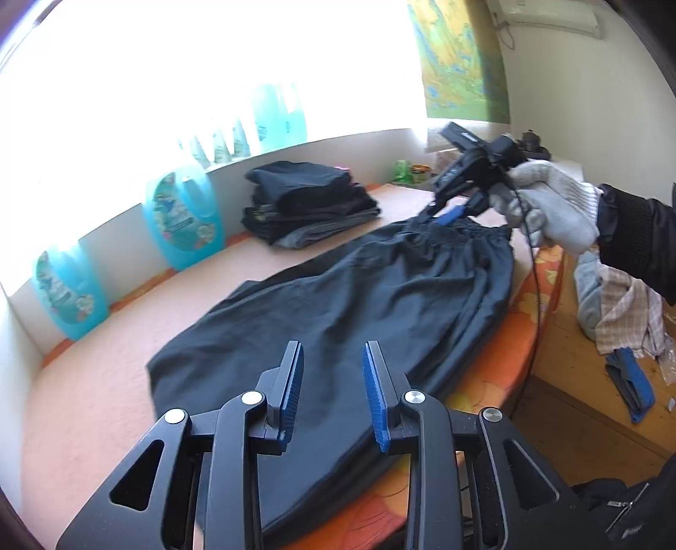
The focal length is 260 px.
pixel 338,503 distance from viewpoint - 5 inches.
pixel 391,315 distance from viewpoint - 11 inches.
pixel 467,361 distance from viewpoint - 8 inches.
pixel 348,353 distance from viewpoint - 10 inches.
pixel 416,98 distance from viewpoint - 33 inches.
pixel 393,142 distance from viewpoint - 33 inches.
